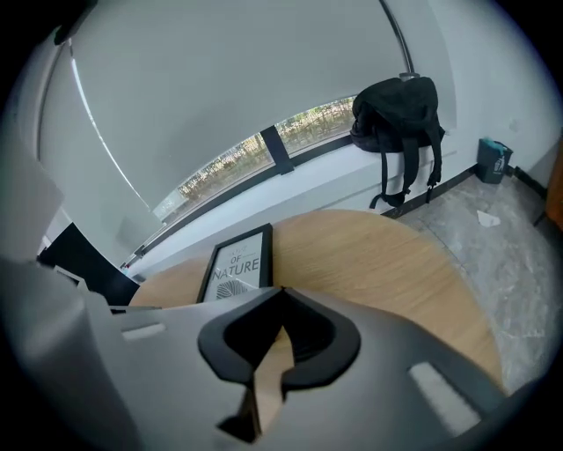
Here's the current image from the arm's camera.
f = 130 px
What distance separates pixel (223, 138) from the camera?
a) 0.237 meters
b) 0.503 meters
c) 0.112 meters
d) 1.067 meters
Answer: b) 0.503 meters
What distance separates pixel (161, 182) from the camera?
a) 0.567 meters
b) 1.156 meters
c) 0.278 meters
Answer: a) 0.567 meters
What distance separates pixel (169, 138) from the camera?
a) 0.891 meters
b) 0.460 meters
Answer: b) 0.460 meters
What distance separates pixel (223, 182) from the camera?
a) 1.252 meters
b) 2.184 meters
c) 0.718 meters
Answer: c) 0.718 meters
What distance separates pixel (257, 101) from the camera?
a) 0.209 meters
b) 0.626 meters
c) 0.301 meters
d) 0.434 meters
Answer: d) 0.434 meters
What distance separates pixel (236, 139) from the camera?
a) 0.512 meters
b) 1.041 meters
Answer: a) 0.512 meters
